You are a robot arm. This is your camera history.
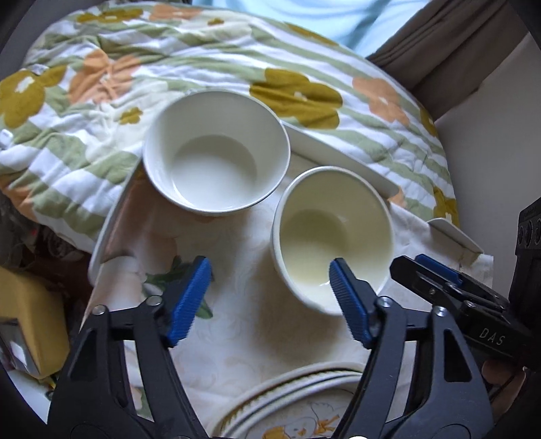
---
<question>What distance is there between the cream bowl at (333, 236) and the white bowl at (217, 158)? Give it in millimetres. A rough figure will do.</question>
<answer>138</answer>
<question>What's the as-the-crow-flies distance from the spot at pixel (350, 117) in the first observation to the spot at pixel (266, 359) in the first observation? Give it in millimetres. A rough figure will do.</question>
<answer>641</answer>
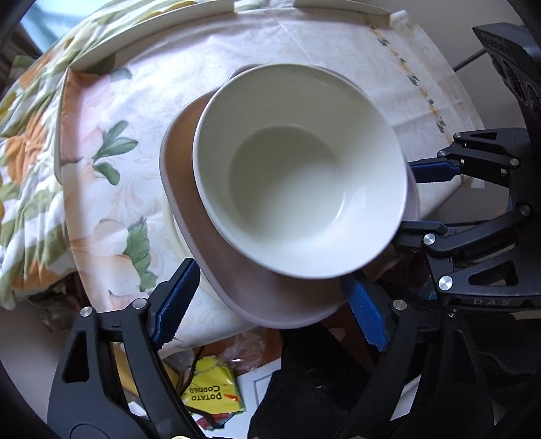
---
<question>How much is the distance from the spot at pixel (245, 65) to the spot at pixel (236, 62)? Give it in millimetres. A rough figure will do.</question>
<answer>15</answer>
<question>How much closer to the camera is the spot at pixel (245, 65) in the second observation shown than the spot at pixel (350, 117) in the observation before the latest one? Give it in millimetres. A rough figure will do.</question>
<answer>363</answer>
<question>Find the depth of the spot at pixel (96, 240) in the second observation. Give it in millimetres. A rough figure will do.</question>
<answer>161</answer>
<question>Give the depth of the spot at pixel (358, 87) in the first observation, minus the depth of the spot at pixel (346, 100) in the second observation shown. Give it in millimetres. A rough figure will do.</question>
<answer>537</answer>
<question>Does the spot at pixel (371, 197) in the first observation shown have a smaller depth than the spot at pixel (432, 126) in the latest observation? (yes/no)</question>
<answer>yes</answer>
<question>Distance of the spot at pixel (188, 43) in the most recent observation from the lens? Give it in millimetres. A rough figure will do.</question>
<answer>201</answer>
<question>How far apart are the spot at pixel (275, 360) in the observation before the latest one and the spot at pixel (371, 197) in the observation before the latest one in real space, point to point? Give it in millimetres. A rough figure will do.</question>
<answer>171</answer>
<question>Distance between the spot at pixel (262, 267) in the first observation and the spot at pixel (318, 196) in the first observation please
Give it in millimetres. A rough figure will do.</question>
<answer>82</answer>
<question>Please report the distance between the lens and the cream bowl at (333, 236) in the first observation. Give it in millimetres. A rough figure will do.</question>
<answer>204</answer>
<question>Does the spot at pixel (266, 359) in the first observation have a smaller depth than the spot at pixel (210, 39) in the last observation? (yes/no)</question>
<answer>yes</answer>
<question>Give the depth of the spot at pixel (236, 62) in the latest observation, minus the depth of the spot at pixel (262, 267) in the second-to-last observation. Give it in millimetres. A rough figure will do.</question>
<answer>28</answer>
